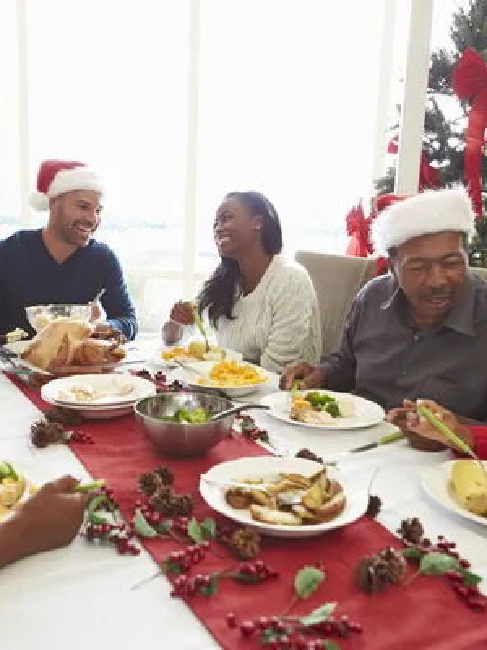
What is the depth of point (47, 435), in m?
1.594
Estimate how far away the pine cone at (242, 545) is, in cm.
107.3
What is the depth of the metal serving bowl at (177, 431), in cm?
146.8
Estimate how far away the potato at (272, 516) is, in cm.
113.6
